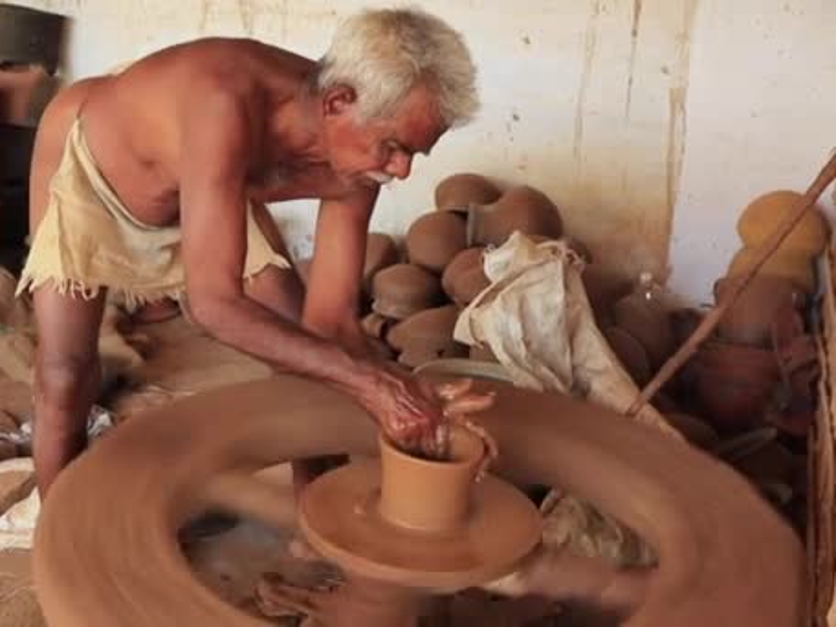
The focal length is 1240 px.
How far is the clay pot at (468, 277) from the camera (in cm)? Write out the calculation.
Edges: (463, 250), (463, 307)
True size ≈ 18.8 cm
Apparent size = 307 − 250 = 57 px
Distance = focal length × true size / apparent size = 1240 × 18.8 / 57 = 409.0 cm
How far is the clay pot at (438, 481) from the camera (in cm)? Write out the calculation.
Edges: (380, 461), (484, 461)
True size ≈ 16.3 cm
Apparent size = 484 − 380 = 104 px
Distance = focal length × true size / apparent size = 1240 × 16.3 / 104 = 194.3 cm
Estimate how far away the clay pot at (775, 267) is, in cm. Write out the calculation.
Edges: (730, 261), (815, 275)
True size ≈ 26.9 cm
Apparent size = √((815 − 730)² + (275 − 261)²) = 86 px
Distance = focal length × true size / apparent size = 1240 × 26.9 / 86 = 387.9 cm
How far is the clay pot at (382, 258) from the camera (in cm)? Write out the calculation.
Edges: (375, 231), (368, 292)
True size ≈ 22.7 cm
Apparent size = √((375 − 368)² + (292 − 231)²) = 61 px
Distance = focal length × true size / apparent size = 1240 × 22.7 / 61 = 461.4 cm
